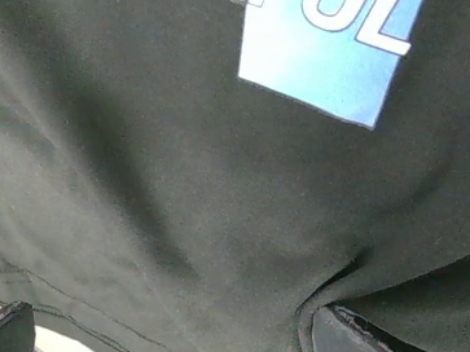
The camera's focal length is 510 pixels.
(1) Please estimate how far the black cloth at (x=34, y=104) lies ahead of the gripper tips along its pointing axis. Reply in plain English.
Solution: The along-axis distance from the fingertips to the black cloth at (x=34, y=104) works out to 3.4 centimeters.
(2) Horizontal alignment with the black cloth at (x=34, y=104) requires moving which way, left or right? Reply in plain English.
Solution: Relative to my fingers, the black cloth at (x=34, y=104) is on my left.
